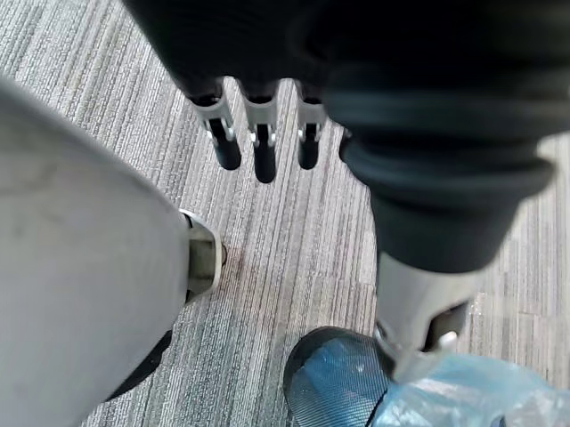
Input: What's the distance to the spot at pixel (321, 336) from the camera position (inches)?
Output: 17.1 in.
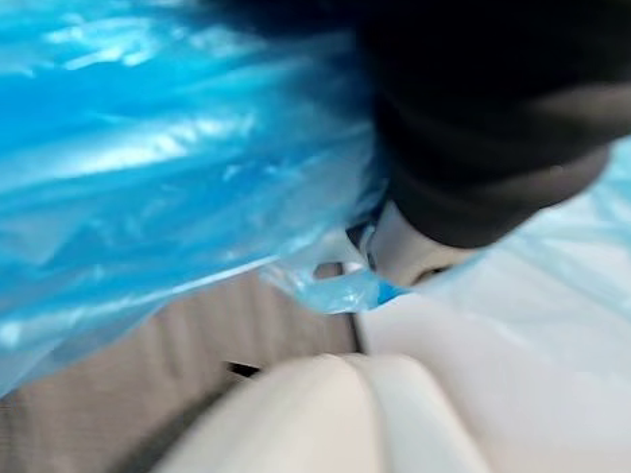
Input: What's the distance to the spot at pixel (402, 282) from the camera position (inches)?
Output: 4.0 in.
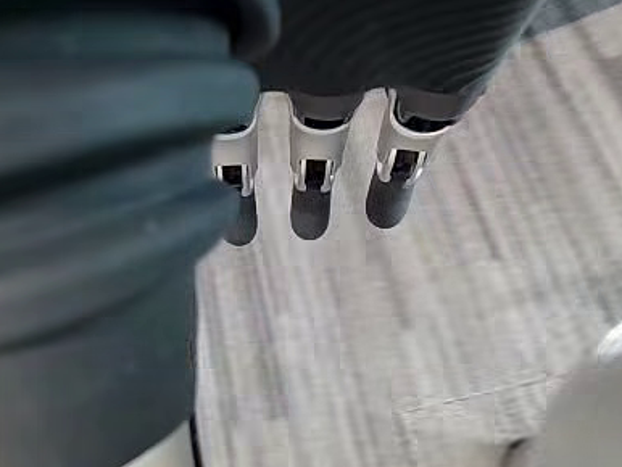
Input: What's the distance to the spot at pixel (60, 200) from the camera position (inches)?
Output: 1.8 in.
